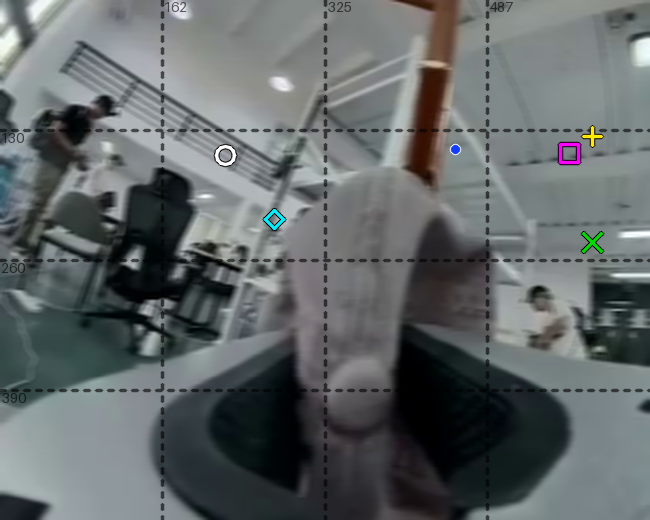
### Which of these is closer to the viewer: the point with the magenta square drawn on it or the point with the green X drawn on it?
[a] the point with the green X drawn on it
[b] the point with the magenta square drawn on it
[b]

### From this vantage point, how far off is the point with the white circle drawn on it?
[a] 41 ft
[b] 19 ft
[b]

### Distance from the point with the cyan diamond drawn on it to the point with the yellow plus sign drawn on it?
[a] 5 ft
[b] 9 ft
[b]

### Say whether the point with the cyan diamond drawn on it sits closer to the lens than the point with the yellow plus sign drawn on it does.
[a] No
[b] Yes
[b]

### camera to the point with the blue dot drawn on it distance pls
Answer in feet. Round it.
4 ft

